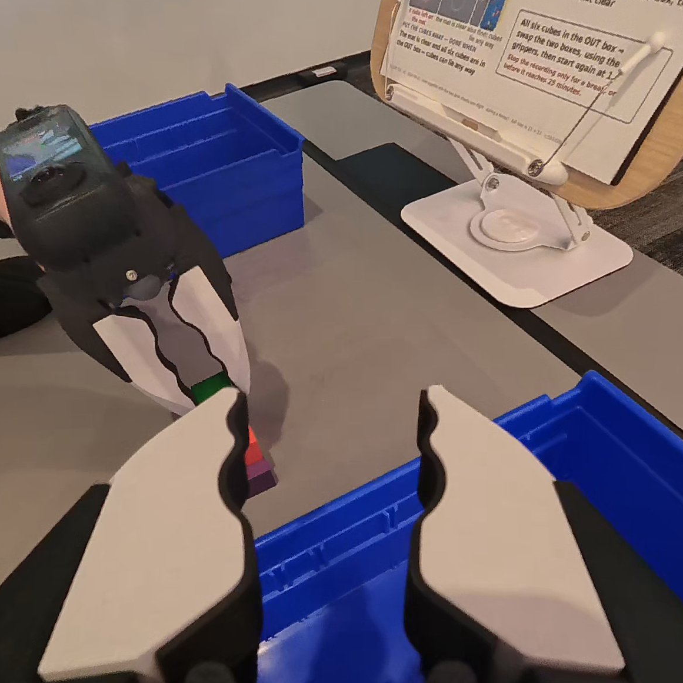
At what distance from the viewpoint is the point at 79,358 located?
473 mm

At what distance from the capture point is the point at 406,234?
1.908 ft

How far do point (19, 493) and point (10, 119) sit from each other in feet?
9.293

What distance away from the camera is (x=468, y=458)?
0.316 ft

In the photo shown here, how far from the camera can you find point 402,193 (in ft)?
2.129

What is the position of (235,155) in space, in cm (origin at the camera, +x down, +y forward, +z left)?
(-25.0, 71.5, 14.9)

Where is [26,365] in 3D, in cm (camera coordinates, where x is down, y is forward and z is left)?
(2.9, 47.0, 31.3)

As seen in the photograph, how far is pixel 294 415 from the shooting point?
1.318 feet

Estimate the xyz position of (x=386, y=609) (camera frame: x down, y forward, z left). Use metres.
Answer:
(0.171, 0.277, -0.028)

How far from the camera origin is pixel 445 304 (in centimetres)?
49.0

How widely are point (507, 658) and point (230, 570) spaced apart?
42 millimetres

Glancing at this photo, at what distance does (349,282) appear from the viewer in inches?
20.75

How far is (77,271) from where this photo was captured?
26.4cm

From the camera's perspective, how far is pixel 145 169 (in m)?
0.660
